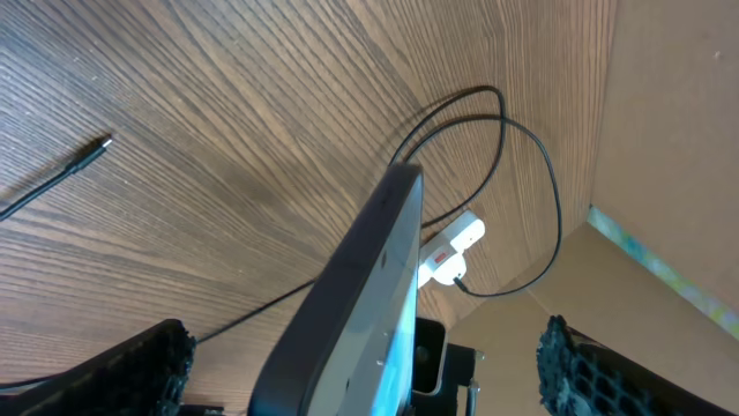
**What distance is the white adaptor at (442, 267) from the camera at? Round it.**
21 inches

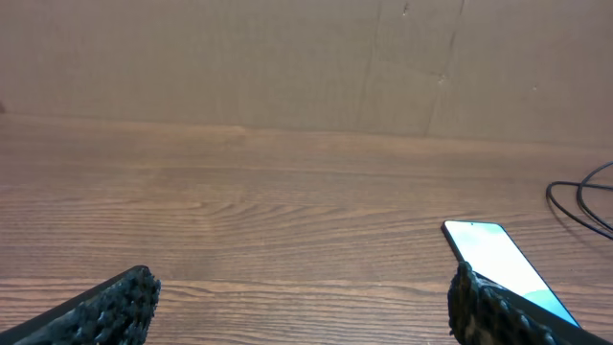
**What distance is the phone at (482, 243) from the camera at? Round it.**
14 inches

